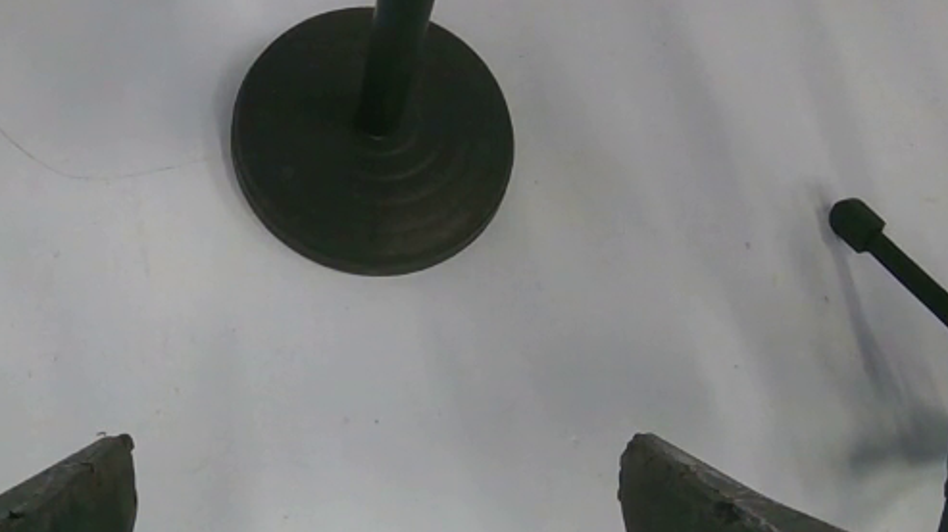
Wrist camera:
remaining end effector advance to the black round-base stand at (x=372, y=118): 7 inches
